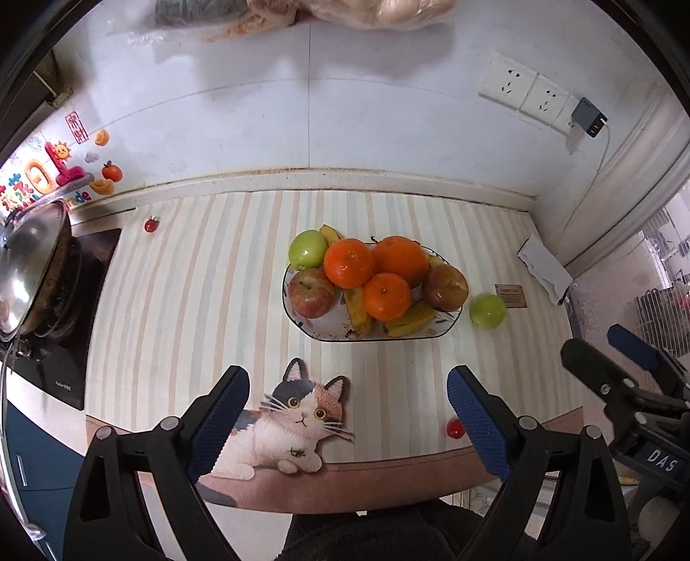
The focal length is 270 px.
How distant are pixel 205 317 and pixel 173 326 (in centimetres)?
6.4

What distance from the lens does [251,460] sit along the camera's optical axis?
0.292 meters

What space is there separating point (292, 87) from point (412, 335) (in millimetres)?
410

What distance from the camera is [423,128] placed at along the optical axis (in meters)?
0.377

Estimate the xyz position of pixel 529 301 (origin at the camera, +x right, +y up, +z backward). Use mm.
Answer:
(365, -18, -435)

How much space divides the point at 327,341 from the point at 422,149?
37.5cm

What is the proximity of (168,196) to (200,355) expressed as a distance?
364mm

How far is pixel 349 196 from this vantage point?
1.615 ft

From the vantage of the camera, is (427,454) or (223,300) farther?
(223,300)

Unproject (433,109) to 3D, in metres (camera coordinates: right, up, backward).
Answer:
(0.141, 0.298, -0.338)

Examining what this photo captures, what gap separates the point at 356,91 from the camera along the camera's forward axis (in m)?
0.313

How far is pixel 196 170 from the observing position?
0.423 meters

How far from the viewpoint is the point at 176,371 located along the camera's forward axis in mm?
331

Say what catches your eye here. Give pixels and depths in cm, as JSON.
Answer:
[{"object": "striped counter", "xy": [207, 268], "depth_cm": 40.6}, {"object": "cat-shaped mat", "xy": [298, 423], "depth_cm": 32.2}]

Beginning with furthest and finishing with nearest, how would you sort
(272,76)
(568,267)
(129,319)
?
(568,267), (129,319), (272,76)

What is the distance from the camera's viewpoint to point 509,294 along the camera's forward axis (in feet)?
1.427

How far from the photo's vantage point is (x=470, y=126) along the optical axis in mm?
360

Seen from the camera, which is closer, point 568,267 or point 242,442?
point 242,442
